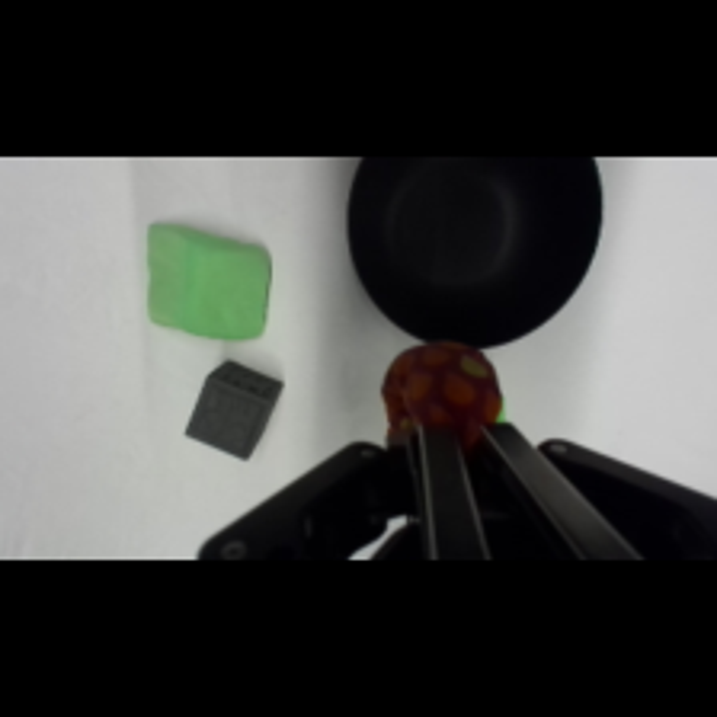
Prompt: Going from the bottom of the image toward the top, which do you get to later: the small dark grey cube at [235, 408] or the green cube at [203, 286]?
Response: the green cube

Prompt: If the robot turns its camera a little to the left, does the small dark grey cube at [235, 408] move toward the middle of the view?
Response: yes

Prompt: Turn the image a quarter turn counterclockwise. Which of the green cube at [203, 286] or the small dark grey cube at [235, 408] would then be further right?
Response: the small dark grey cube

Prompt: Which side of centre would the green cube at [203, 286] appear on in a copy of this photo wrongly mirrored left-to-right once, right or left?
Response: right

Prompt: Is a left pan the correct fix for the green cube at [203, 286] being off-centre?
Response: yes

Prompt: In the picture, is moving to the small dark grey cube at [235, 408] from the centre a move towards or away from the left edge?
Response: towards

